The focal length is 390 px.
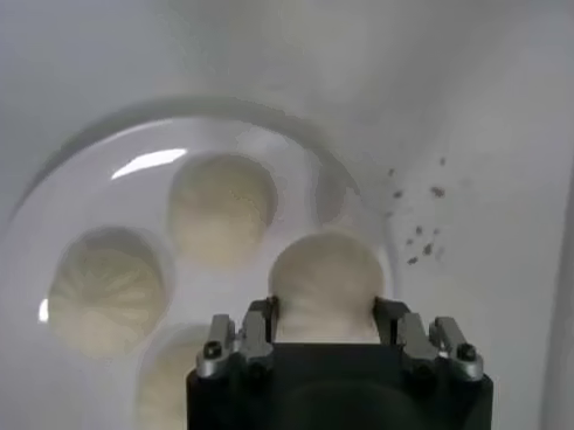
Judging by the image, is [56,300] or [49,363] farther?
[49,363]

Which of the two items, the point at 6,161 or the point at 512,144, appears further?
the point at 512,144

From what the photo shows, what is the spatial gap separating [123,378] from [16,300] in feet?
0.325

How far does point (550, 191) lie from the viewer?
38.4 cm

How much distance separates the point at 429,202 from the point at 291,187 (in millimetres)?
138

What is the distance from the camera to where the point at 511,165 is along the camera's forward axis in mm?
378

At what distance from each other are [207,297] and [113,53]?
0.215 meters

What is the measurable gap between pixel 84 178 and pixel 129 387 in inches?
6.76

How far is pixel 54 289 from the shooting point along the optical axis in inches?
10.97

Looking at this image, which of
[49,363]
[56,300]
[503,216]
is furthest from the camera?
[503,216]

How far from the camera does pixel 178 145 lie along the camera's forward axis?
0.313 m

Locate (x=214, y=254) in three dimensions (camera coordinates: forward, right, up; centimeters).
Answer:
(33.0, -6.1, -3.3)

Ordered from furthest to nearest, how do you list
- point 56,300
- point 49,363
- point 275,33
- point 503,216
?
point 503,216 → point 275,33 → point 49,363 → point 56,300

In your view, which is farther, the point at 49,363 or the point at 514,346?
the point at 514,346

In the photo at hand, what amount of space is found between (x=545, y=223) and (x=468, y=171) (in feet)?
0.339

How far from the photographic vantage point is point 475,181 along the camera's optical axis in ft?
1.223

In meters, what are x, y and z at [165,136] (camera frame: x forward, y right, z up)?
(0.309, -0.095, 0.062)

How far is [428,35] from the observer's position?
0.365m

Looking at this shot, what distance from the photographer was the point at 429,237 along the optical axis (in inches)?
14.41

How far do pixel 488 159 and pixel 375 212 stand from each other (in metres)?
0.129

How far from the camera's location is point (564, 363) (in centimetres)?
37.5

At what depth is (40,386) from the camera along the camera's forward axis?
302mm

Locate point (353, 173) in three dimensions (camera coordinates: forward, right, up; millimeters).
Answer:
(355, 62, 38)
